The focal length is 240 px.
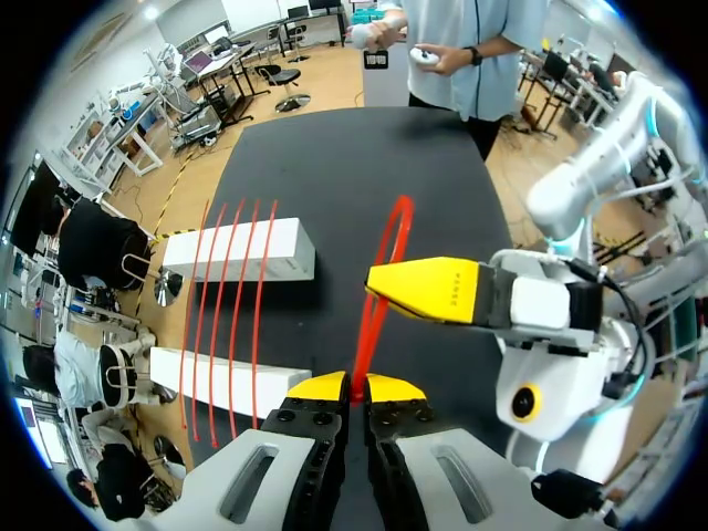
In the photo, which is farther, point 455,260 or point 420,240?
point 420,240

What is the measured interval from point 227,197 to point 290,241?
1.078 ft

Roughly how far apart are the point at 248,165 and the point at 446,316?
0.626m

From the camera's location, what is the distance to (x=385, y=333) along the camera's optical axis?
373mm

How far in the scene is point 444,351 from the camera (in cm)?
35.5

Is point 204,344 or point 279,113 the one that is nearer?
point 204,344

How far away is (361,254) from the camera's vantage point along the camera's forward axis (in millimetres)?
420

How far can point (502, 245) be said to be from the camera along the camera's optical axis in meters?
0.409

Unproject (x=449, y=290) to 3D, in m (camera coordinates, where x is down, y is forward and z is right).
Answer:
(0.007, 0.093, 0.038)

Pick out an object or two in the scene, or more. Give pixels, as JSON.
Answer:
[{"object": "tape", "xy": [399, 246]}]

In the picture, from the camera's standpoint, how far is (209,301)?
0.410 m

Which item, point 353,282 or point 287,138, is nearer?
point 353,282

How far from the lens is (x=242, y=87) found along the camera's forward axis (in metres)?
2.198

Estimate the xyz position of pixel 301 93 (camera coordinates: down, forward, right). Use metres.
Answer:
(-1.965, 1.944, -0.632)

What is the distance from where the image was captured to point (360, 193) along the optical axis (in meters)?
0.464

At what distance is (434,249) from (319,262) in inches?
8.31

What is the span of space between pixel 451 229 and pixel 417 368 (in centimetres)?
26.6

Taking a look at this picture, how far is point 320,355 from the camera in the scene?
36.7cm
